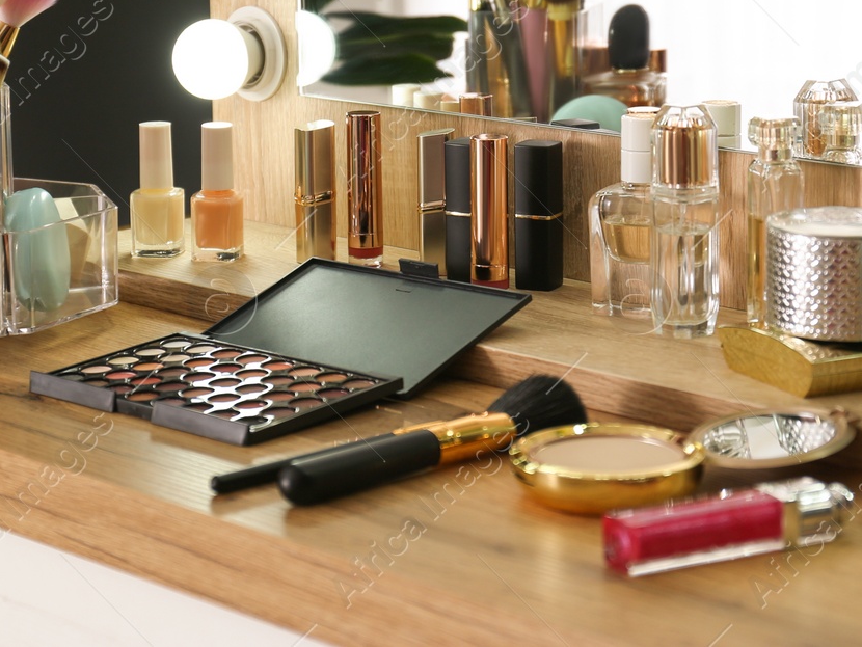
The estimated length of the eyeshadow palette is 7.3 in.
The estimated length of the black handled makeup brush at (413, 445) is 6.9 in.
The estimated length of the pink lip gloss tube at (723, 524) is 4.2 in.
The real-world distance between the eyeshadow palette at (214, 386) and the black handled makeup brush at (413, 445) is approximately 6.1 in.
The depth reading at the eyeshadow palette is 44.2 in.
